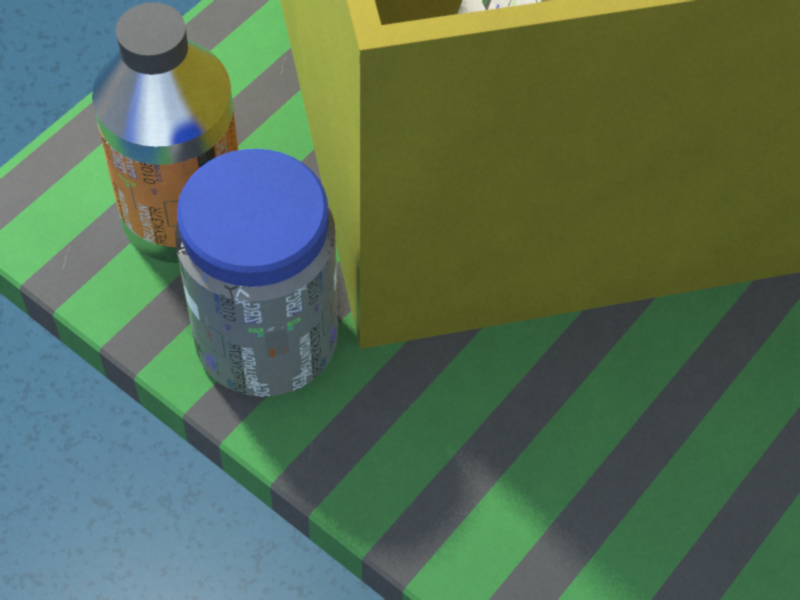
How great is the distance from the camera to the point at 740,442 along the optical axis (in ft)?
2.35

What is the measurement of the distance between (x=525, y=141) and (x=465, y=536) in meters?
0.19

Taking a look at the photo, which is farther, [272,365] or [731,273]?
[731,273]

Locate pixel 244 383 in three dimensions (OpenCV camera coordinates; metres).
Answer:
(-0.072, 0.039, 0.706)

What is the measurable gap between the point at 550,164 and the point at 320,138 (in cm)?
15.8

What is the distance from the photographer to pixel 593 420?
28.31 inches

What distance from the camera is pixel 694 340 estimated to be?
74.3cm

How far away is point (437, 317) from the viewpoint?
72.6cm

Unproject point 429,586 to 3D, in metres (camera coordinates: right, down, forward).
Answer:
(0.013, 0.127, 0.674)

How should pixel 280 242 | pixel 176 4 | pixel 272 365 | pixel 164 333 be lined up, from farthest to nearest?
pixel 176 4, pixel 164 333, pixel 272 365, pixel 280 242

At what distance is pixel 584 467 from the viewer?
706 millimetres

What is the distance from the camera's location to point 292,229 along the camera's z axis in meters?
0.64

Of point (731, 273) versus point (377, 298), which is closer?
point (377, 298)

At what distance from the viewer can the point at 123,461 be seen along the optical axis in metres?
1.52

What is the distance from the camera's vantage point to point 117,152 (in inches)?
27.25

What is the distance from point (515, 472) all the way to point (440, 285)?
3.69 inches

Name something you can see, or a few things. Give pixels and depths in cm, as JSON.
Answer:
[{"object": "jar", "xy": [259, 271], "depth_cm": 62.7}]

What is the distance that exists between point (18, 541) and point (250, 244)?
92.8 cm
